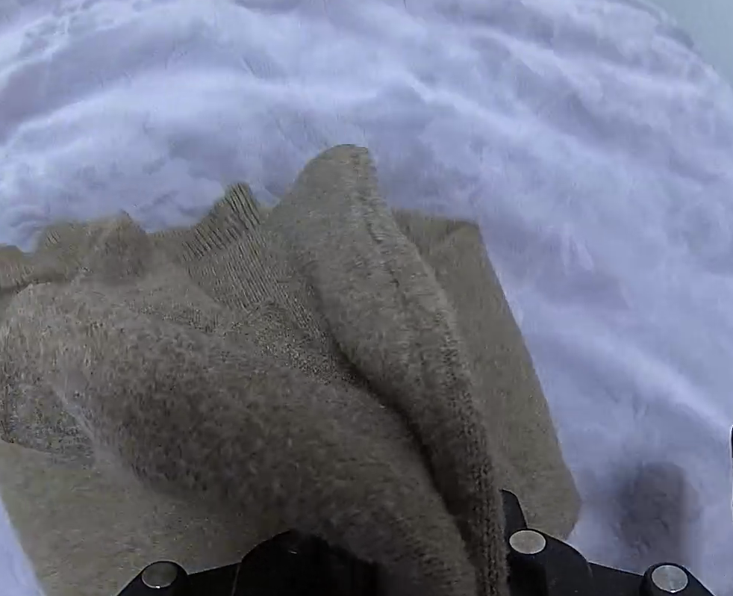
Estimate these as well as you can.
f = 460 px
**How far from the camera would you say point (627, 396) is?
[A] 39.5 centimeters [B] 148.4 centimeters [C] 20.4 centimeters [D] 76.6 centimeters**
C

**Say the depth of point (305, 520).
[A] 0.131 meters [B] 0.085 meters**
B

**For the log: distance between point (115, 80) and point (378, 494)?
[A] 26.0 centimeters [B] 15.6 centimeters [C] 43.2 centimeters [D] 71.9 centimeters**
A

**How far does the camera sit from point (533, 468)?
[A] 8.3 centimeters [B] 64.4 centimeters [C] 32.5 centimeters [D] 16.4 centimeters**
D

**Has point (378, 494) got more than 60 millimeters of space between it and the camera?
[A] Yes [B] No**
A

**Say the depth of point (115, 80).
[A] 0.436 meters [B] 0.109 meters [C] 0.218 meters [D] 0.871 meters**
C

